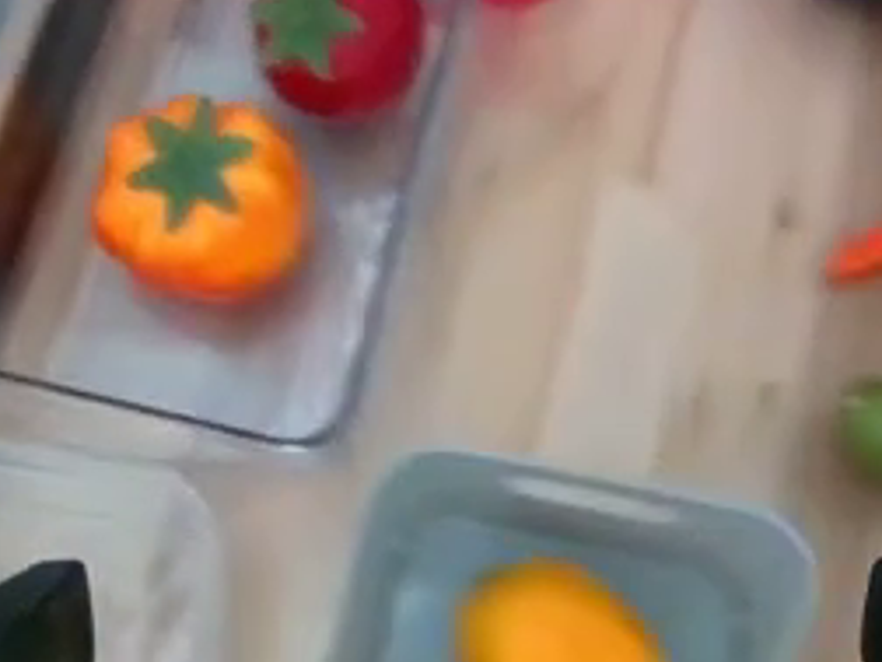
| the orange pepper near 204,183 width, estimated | 7.7 cm. |
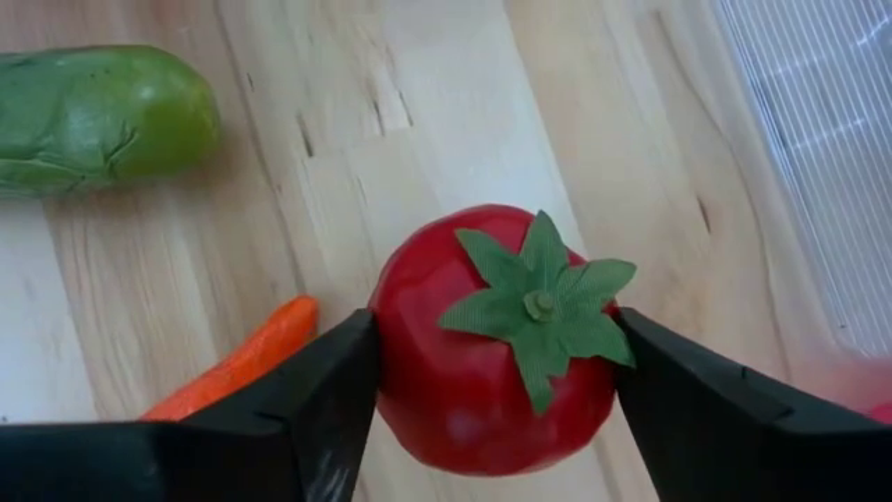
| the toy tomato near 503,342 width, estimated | 5.0 cm. |
